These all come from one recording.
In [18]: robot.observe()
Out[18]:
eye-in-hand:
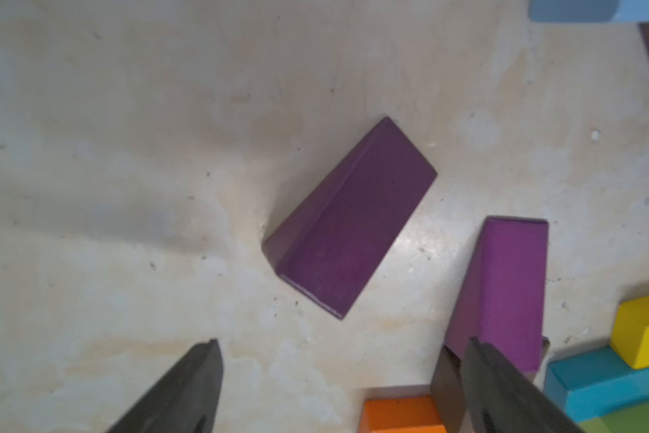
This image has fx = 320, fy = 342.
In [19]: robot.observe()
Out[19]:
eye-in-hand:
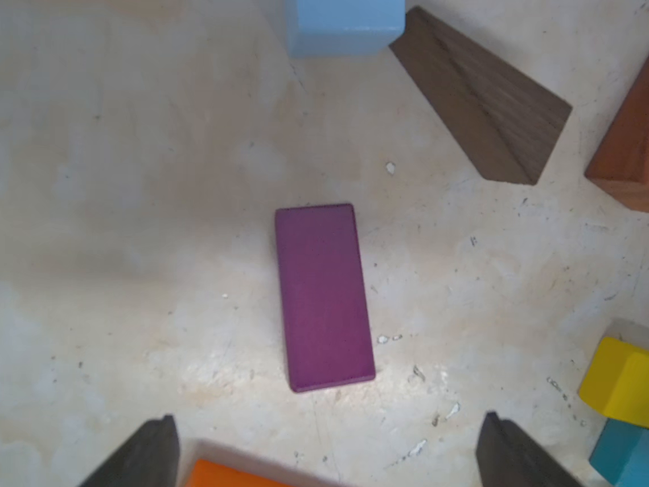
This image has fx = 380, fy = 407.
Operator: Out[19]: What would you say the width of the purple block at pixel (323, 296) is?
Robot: Looks like 30 mm.
